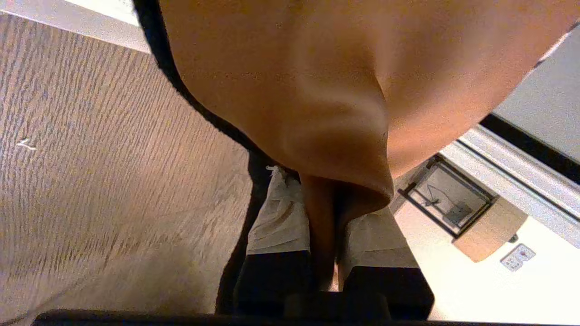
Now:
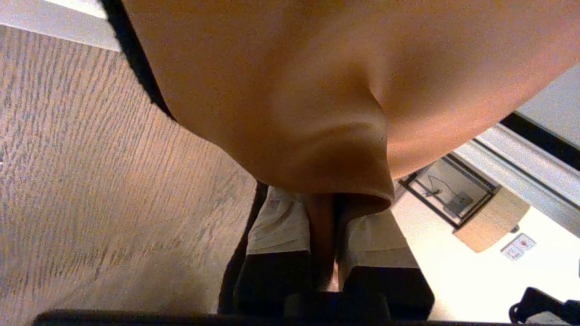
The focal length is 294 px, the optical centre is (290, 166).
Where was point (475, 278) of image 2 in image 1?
[474, 289]
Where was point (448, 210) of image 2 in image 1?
[447, 220]
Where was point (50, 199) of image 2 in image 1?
[71, 185]
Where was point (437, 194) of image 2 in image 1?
[436, 204]
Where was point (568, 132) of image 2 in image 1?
[549, 136]
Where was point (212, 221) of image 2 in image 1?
[214, 218]
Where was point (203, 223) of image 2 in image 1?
[206, 219]
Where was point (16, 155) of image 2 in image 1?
[47, 143]
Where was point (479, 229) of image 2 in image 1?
[477, 239]
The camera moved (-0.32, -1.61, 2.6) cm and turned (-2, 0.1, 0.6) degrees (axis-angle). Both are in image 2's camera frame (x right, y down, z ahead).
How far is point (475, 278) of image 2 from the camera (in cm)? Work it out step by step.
Match in image 1: (474, 289)
Lens distortion: small
With the camera's turn undone = (474, 289) rotated by (2, -0.1, -0.6) degrees = (472, 275)
Disparity in x = 472 - 475 = -3 px, too small to triangulate
Estimated depth ~ 231.9 cm
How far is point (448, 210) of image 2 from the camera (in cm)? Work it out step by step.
Match in image 1: (447, 220)
Lens distortion: small
With the camera's turn undone = (447, 220) rotated by (2, -0.1, -0.6) degrees = (446, 208)
Disparity in x = 446 - 448 = -2 px, too small to triangulate
Estimated depth ~ 243.4 cm
